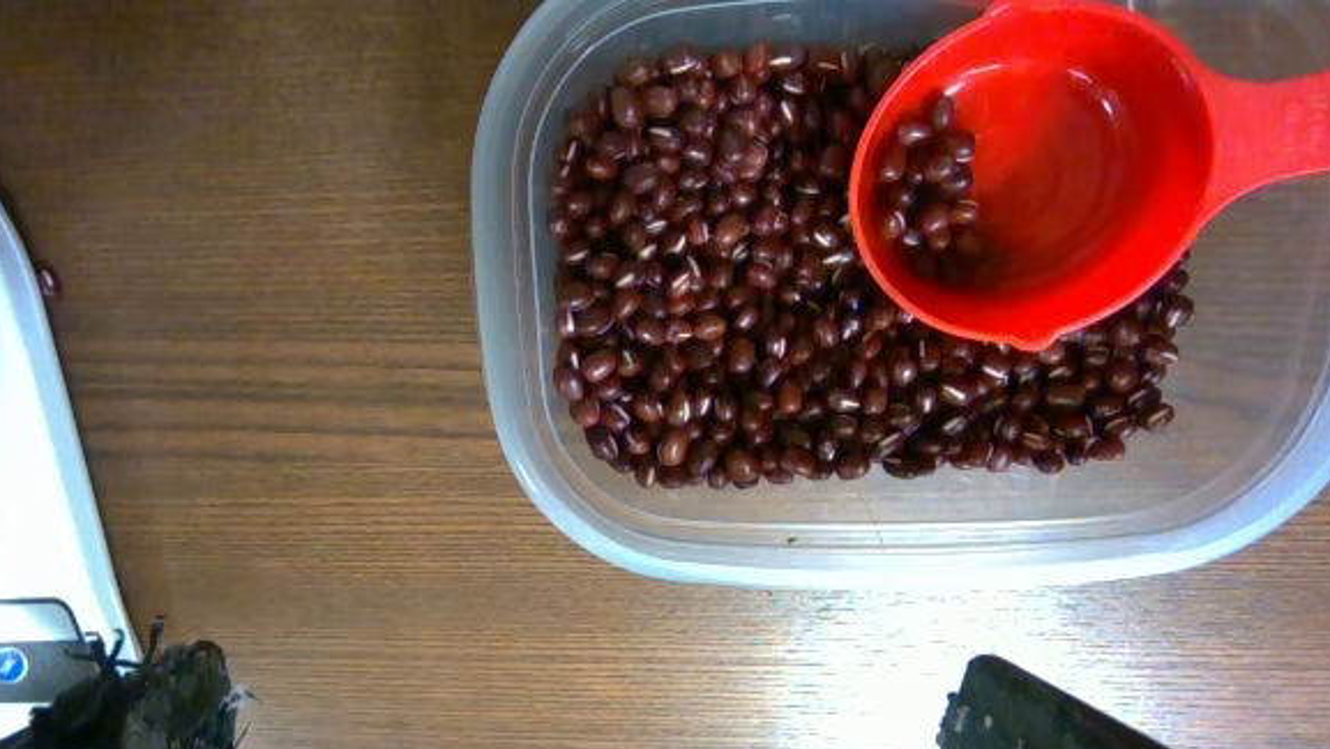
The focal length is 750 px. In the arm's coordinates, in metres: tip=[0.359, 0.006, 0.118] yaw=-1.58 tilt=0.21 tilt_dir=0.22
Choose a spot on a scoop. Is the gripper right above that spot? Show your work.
Scoop: at (1130, 139)
Spot straight below the gripper: (614, 532)
Error right in the image: about 0.096 m
Error up in the image: about 0.074 m
Image right, in the arm's axes = (cos(yaw), sin(yaw)) = (cos(-1.58), sin(-1.58)) = (-0.009, -1.000)
Image up, in the arm's axes = (-sin(yaw), cos(yaw)) = (1.000, -0.009)
Move = error right * image right + error up * image up = 0.096 * (-0.009, -1.000) + 0.074 * (1.000, -0.009) = (0.073, -0.097) m
Target = tip + move = (0.359, 0.006) + (0.073, -0.097) = (0.432, -0.091) m
Length of the move = sqrt(0.073^2 + (-0.097)^2) = 0.121 m
Lined up (within 0.02 m)? 0.121 >= 0.02, so no
